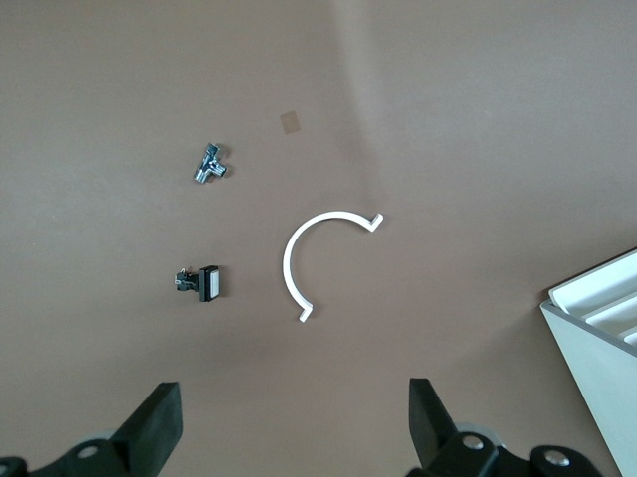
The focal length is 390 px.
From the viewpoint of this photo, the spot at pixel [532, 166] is 564 millimetres away.
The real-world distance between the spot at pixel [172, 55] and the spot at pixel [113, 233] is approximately 281 millimetres.
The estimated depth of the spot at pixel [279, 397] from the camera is 621 millimetres.
